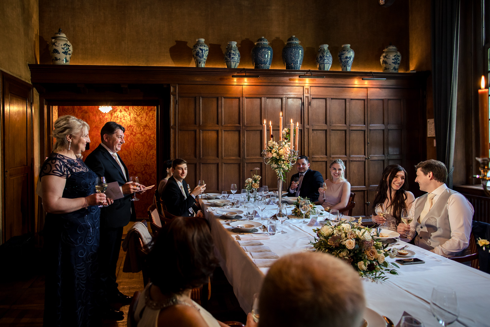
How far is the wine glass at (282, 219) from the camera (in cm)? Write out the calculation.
Opposite edges: (280, 203), (283, 233)
Real span ≈ 26.9 cm
Span in pixels = √((283 − 280)² + (233 − 203)²) = 30 px
Focal length ≈ 320 px
Depth = focal length × real span / span in pixels = 320 × 26.9 / 30 = 286.9 cm
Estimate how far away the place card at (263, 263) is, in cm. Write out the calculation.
Opposite edges: (253, 259), (276, 259)
Real span ≈ 13.8 cm
Span in pixels = 276 − 253 = 23 px
Depth = focal length × real span / span in pixels = 320 × 13.8 / 23 = 192.0 cm
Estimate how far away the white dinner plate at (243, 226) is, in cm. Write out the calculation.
Opposite edges: (229, 225), (261, 226)
Real span ≈ 28.3 cm
Span in pixels = √((261 − 229)² + (226 − 225)²) = 32 px
Depth = focal length × real span / span in pixels = 320 × 28.3 / 32 = 283.0 cm
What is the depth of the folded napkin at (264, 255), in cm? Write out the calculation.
Opposite edges: (251, 255), (277, 255)
Real span ≈ 16.5 cm
Span in pixels = 277 − 251 = 26 px
Depth = focal length × real span / span in pixels = 320 × 16.5 / 26 = 203.1 cm
